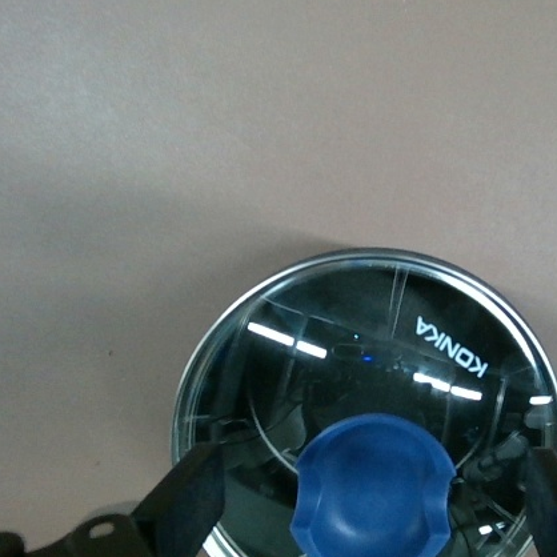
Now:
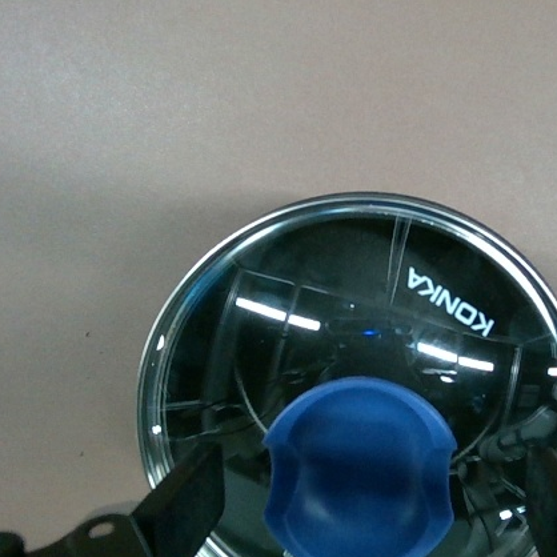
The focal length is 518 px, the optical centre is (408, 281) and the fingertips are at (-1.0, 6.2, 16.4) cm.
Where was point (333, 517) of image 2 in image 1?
[349, 531]
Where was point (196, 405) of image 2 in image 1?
[205, 419]
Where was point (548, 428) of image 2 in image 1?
[520, 450]
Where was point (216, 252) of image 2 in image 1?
[248, 294]
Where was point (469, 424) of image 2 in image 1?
[458, 447]
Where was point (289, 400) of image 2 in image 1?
[311, 427]
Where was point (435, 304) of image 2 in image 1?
[438, 348]
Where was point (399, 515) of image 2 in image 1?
[404, 529]
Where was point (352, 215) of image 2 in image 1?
[369, 267]
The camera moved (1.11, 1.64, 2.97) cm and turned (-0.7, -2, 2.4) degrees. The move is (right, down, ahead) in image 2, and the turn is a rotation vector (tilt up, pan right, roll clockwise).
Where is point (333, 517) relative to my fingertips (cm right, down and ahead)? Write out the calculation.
Match in image 1: (349, 531)
Lens distortion: small
With the camera's turn undone = (349, 531) rotated by (0.7, 2, -2.4) degrees = (378, 524)
Shift in x = 378 − 333 = 45 px
Pixels from centre = 378 − 408 = -30 px
Depth = (focal length × move right − pixels from centre × move ahead) ÷ shift = (518 × 1.11 − (-30) × 2.97) ÷ 45 = (574.98 − (-89.1)) ÷ 45 = 664.08 ÷ 45 = 14.8 cm
Right of the camera = (x − centre x) × depth ÷ focal length = (333 − 408) × 14.8 ÷ 518 = -2.1 cm
Down from the camera = (y − centre y) × depth ÷ focal length = (517 − 281) × 14.8 ÷ 518 = 6.7 cm
Offset = (right, down, depth) − fingertips = (-2.1, 6.7, 14.8) − (-1.0, 6.2, 16.4) = (-1.1, 0.5, -1.6) cm
Would closing now pinch that exact spot? yes
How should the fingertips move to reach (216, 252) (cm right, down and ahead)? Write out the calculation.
Match in image 1: (248, 294)
Lens distortion: small
With the camera's turn undone = (248, 294) rotated by (0.7, 2, -2.4) degrees = (268, 294)
Shift in x = 268 − 216 = 52 px
Pixels from centre = 268 − 408 = -140 px
Depth = (focal length × move right − pixels from centre × move ahead) ÷ shift = (518 × 1.11 − (-140) × 2.97) ÷ 52 = (574.98 − (-415.8)) ÷ 52 = 990.78 ÷ 52 = 19.1 cm
Right of the camera = (x − centre x) × depth ÷ focal length = (216 − 408) × 19.1 ÷ 518 = -7.1 cm
Down from the camera = (y − centre y) × depth ÷ focal length = (252 − 281) × 19.1 ÷ 518 = -1.1 cm
Offset = (right, down, depth) − fingertips = (-7.1, -1.1, 19.1) − (-1.0, 6.2, 16.4) = (-6.1, -7.3, 2.7) cm
Would closing now pinch that exact spot? no
